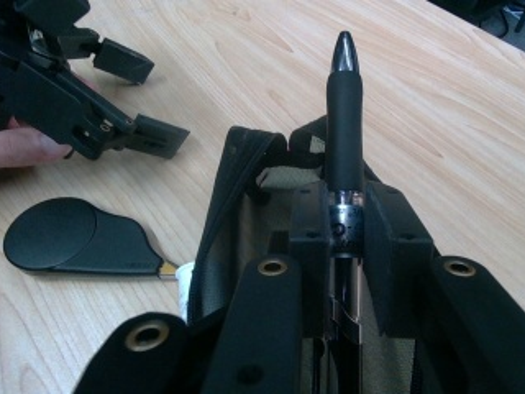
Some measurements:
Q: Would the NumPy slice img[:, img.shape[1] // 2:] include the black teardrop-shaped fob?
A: no
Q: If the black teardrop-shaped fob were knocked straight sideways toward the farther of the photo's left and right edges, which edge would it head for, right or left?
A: right
